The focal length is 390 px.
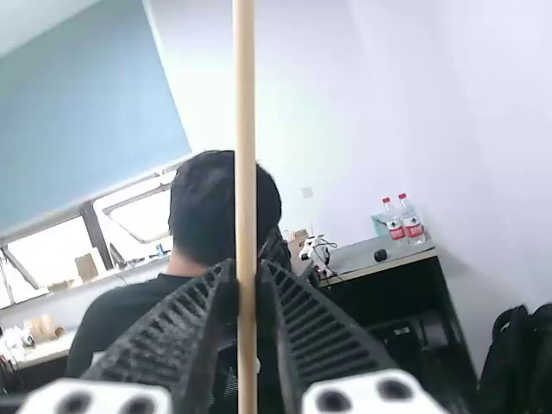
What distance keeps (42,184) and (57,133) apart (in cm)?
27.9

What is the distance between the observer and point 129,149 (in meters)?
1.926

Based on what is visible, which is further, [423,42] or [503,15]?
[423,42]

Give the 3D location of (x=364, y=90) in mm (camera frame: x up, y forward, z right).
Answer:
(444, 1561, 370)

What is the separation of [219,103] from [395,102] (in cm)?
80.5

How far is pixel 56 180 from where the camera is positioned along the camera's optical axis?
6.680 feet

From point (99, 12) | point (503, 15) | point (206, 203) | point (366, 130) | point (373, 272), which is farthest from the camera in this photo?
point (99, 12)

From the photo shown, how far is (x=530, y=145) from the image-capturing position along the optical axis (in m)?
0.823

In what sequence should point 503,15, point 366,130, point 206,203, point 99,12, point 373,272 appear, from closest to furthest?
point 206,203 < point 503,15 < point 373,272 < point 366,130 < point 99,12

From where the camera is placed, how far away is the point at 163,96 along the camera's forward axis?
1.875 meters

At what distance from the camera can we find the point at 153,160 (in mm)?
1894

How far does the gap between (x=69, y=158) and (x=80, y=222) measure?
345mm

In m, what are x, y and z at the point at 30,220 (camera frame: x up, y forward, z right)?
(-0.099, 2.078, -1.272)

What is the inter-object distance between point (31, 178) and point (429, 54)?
78.53 inches

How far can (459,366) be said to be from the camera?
1.054 m

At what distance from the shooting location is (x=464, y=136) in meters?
1.025

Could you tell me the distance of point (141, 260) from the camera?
175.7 centimetres

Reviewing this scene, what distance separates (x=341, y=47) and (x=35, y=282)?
186.5cm

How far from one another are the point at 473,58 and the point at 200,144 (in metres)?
1.195

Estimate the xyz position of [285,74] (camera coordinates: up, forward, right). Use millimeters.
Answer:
(538, 1660, 58)

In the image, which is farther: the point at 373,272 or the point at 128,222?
the point at 128,222

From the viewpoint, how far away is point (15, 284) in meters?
2.016

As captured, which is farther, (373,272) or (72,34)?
(72,34)
